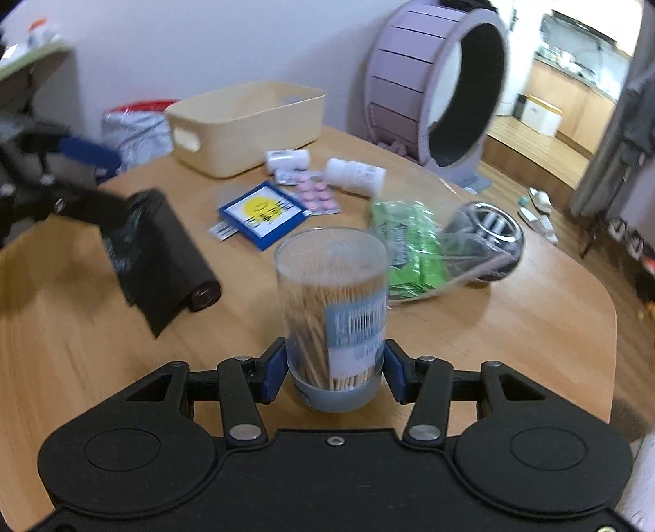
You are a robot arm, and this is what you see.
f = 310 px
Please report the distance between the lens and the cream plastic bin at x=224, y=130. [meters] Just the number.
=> 0.269
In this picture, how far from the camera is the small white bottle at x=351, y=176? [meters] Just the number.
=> 0.301
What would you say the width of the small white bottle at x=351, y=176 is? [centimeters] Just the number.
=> 3.2
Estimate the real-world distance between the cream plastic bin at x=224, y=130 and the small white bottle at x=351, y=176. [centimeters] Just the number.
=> 13.9
